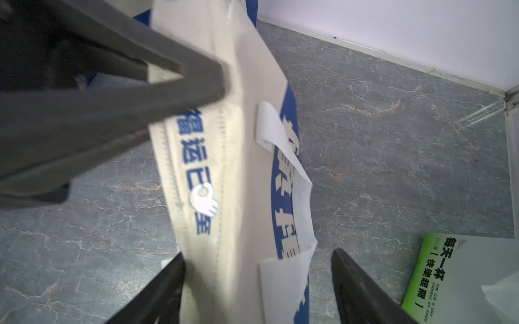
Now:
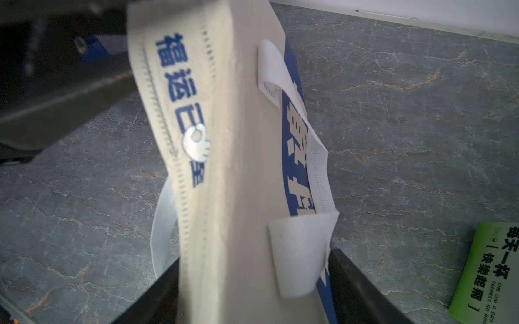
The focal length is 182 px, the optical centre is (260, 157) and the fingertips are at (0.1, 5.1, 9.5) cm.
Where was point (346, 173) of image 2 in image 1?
[322, 188]
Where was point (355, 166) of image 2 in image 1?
[330, 182]
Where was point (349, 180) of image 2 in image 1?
[325, 195]
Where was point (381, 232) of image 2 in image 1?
[350, 242]
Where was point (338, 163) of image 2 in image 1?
[315, 179]
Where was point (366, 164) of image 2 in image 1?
[339, 180]
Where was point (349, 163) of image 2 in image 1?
[324, 179]
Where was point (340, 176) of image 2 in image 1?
[317, 191]
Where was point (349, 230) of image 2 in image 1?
[323, 240]
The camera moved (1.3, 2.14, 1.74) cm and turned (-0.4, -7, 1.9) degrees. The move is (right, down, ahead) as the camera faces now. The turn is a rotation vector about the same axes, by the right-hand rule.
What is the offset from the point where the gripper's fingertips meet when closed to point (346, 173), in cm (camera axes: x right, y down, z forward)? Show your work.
Match in image 1: (322, 188)
Lens distortion: small, but non-square pixels can throw off triangulation
Depth by eye ≈ 29.6 cm
Right of the camera ≈ 13.9 cm
Down from the camera ≈ 2.4 cm
From the fingertips = (right, down, depth) - fingertips = (13.9, 2.4, 29.6) - (0.1, 5.1, 9.5) = (13.8, -2.7, 20.1) cm
Is that point where the fingertips would close? no
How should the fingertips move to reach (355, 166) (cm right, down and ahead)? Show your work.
Match in image 1: (330, 182)
Lens distortion: small, but non-square pixels can throw off triangulation
Depth by eye ≈ 29.8 cm
Right of the camera = (x - centre x) · depth / focal length = (355 - 260) · 29.8 / 182 = 15.6 cm
Down from the camera = (y - centre y) · depth / focal length = (166 - 157) · 29.8 / 182 = 1.5 cm
From the fingertips = (right, down, depth) - fingertips = (15.6, 1.5, 29.8) - (0.1, 5.1, 9.5) = (15.5, -3.6, 20.3) cm
Is that point where the fingertips would close? no
